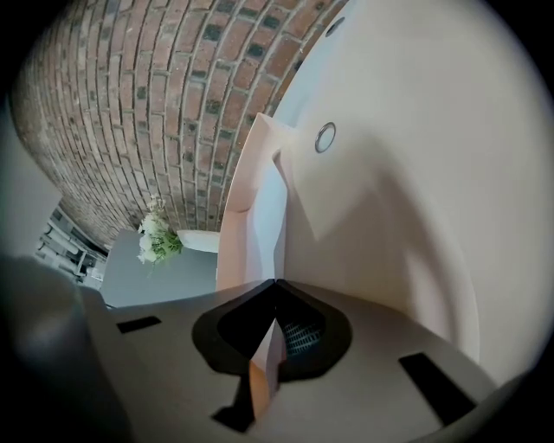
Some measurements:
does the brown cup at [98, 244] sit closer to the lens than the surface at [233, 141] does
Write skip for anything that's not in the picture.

skip

